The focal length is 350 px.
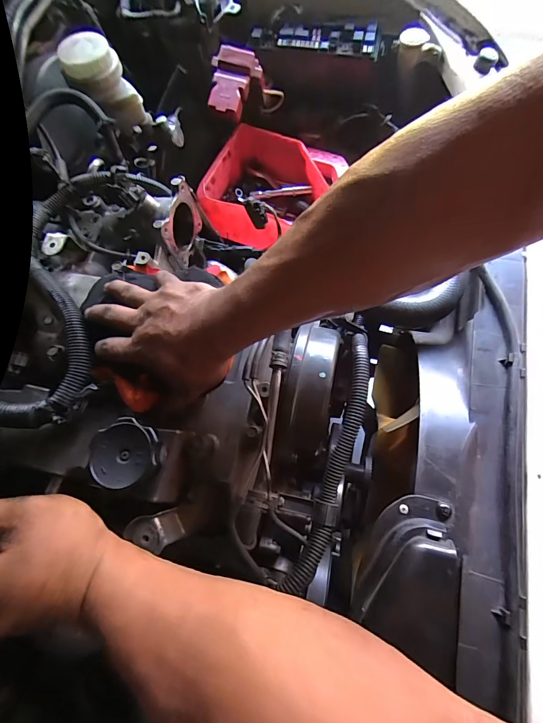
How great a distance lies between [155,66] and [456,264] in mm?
674

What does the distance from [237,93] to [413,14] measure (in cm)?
35.1

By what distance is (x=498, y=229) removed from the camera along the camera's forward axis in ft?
0.643

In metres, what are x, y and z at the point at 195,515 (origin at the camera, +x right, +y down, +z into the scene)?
(-0.077, 0.156, 0.354)

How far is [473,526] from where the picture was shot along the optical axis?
0.337 metres

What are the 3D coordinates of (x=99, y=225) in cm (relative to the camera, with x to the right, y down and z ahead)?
(-21.6, -17.2, 43.9)

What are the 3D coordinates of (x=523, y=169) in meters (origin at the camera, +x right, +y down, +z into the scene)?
(0.123, -0.093, 0.170)

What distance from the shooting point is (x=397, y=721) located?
0.149 m

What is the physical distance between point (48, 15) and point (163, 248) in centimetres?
42.2

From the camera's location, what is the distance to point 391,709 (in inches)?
6.01

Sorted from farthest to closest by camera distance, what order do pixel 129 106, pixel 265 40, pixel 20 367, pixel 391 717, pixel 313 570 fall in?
pixel 265 40
pixel 129 106
pixel 20 367
pixel 313 570
pixel 391 717

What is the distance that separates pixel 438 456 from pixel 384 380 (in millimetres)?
239

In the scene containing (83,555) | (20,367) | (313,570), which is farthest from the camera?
(20,367)

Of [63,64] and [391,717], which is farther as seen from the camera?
[63,64]

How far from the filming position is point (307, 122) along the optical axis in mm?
665

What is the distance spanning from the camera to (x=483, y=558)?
329mm

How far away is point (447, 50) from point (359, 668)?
0.817 m

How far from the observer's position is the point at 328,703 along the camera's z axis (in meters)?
0.155

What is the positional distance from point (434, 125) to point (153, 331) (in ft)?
0.834

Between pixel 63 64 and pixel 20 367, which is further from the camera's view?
pixel 63 64

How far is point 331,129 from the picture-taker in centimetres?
65.5

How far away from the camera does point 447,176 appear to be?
0.184 metres

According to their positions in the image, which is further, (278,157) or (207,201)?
(278,157)
